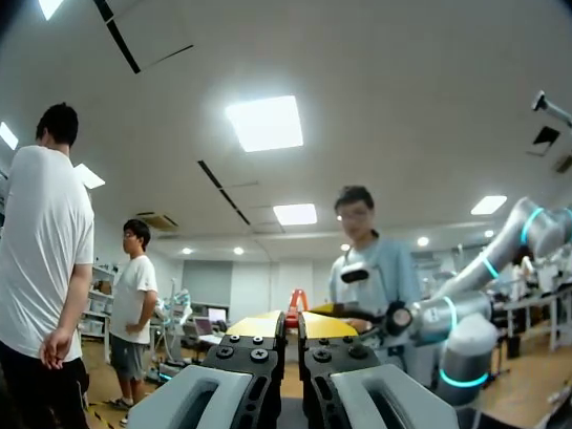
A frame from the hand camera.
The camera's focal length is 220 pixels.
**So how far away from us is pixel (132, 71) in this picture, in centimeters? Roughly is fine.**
121 cm

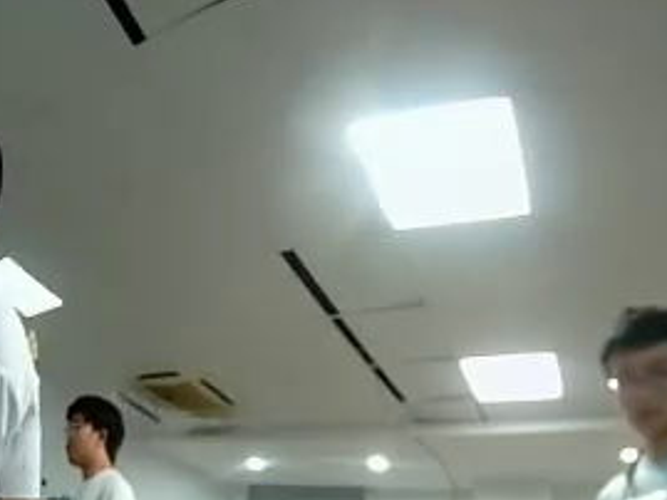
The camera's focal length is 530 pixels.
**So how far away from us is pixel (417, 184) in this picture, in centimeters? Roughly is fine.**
202 cm

